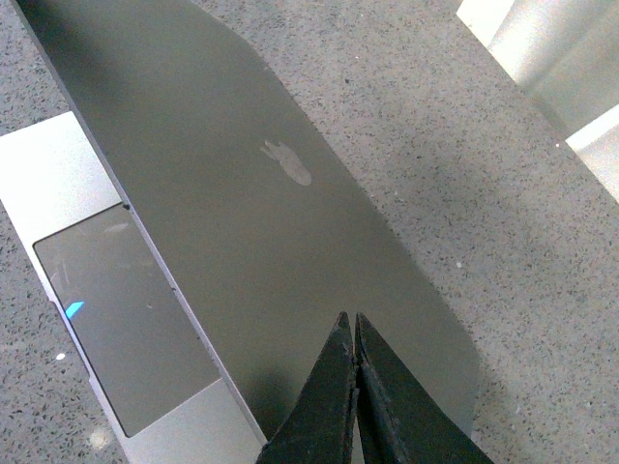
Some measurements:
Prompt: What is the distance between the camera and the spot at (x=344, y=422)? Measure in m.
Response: 0.064 m, roughly.

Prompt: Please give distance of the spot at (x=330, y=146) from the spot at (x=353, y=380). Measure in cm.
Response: Approximately 26.3 cm.

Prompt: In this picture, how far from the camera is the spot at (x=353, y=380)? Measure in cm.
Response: Around 7.6 cm.

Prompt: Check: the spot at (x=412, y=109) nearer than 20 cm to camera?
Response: No

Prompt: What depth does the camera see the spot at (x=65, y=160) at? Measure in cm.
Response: The depth is 26.5 cm.

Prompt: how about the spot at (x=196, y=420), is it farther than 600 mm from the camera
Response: No

